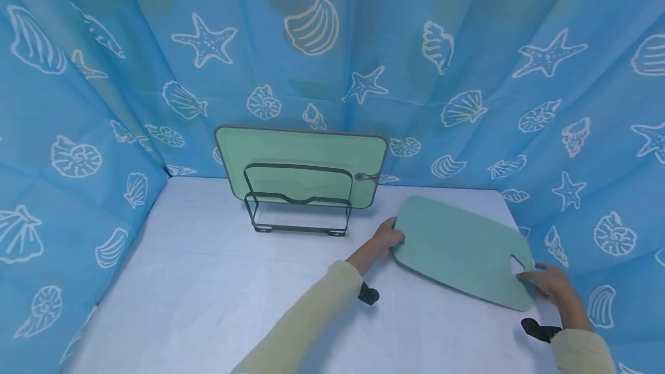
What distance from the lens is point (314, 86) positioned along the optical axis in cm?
51.7

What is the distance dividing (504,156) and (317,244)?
549 mm

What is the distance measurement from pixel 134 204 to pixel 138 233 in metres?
0.09

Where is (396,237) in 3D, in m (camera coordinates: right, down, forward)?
(0.149, 0.117, 0.550)

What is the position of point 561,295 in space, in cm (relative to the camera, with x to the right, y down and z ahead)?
(43.3, 22.1, 47.5)

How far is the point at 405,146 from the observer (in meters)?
0.65

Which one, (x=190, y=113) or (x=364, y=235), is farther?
(x=364, y=235)

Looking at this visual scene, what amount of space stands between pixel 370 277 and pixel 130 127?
27.97 inches

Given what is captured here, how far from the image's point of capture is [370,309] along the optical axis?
55.7cm

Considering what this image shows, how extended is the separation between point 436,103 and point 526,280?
49.2 centimetres

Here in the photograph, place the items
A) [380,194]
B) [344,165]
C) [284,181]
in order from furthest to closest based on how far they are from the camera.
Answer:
[380,194], [284,181], [344,165]

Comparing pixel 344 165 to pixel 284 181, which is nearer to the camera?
pixel 344 165

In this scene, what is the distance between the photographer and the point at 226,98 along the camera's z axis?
0.54 metres

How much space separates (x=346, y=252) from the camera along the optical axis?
2.086 feet

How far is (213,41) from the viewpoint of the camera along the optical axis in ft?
1.46

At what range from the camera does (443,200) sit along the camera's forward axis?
2.338 ft

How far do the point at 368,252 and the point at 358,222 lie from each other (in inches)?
7.17

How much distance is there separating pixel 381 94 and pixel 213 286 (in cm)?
59.2

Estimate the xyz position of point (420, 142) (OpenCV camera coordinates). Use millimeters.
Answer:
(234, -124, 641)

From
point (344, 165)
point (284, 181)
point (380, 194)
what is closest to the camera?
point (344, 165)

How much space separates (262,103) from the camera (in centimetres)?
55.5

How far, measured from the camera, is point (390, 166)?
28.33 inches
